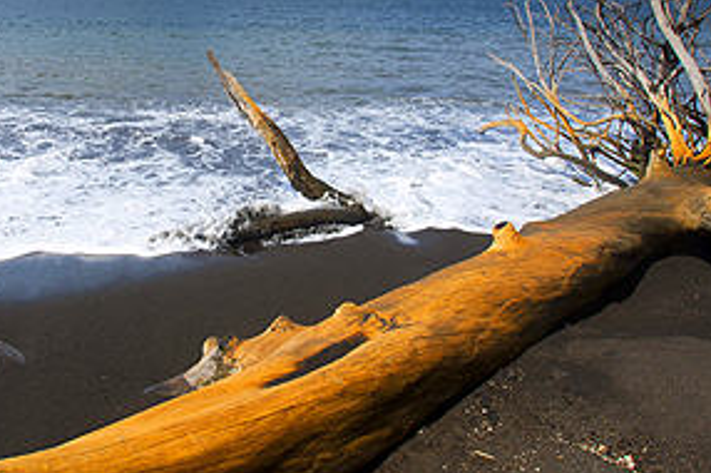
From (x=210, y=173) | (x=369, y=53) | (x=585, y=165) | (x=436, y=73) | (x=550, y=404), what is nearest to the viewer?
(x=550, y=404)

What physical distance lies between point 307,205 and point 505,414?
3.76m

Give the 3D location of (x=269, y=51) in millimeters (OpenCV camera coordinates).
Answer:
(-3031, -6554, 24016)

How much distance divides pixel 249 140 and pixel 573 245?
6.29 meters

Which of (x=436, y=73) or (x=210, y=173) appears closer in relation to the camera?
(x=210, y=173)

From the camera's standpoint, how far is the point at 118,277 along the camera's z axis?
15.4ft

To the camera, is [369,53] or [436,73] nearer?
[436,73]

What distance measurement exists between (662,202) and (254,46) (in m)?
22.8

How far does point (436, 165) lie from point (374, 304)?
5714 millimetres

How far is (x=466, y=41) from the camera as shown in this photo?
104ft

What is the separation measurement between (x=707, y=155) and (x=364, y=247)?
8.37ft

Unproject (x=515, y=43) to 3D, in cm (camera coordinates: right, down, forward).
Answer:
(655, -813, 2993)

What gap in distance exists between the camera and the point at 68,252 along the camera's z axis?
5071 millimetres

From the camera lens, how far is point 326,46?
85.3 feet

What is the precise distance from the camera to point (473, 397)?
3154mm

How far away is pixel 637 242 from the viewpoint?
4.29 meters

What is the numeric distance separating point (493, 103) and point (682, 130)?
8.25 metres

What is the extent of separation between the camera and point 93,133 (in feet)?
30.9

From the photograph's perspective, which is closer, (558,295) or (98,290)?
(558,295)

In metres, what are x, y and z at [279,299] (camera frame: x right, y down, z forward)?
(-0.50, 0.39, 4.57)

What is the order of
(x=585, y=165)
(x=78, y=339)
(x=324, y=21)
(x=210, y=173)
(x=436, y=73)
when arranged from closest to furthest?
(x=78, y=339)
(x=585, y=165)
(x=210, y=173)
(x=436, y=73)
(x=324, y=21)

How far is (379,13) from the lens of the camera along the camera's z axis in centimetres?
5948

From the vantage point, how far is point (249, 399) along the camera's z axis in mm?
2144
